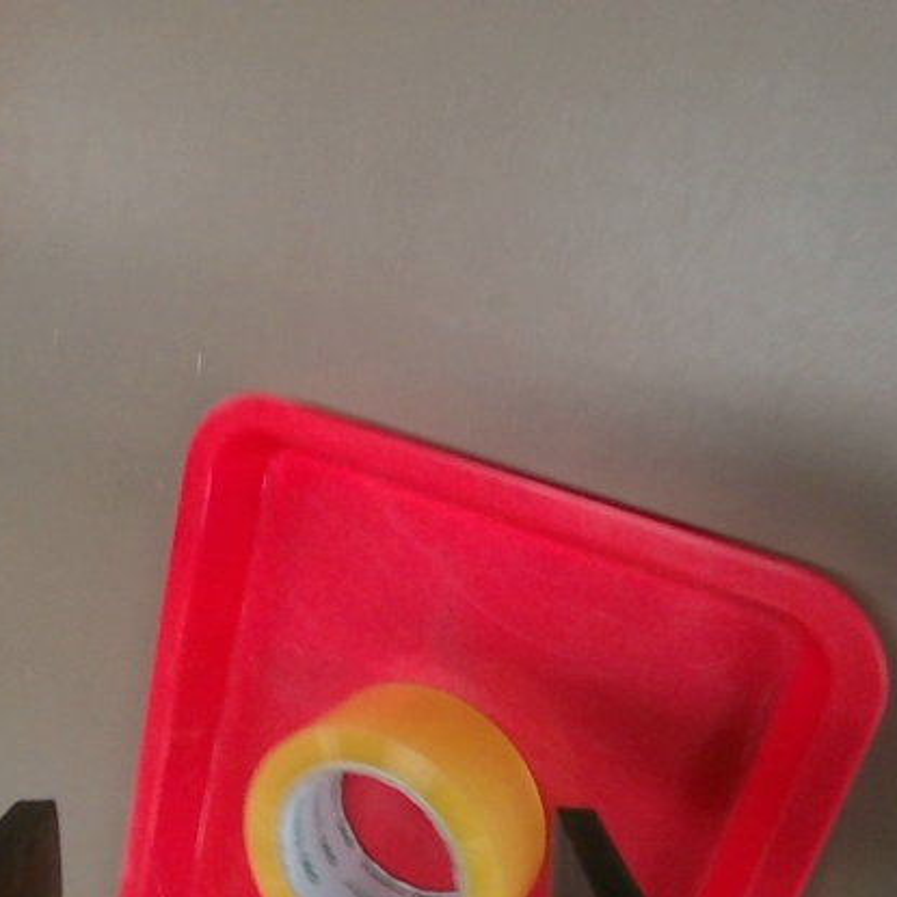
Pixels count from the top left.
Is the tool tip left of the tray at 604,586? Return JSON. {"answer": true}
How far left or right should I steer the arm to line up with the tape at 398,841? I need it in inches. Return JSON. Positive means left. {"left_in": -1.0}
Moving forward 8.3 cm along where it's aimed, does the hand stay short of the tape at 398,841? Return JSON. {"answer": true}
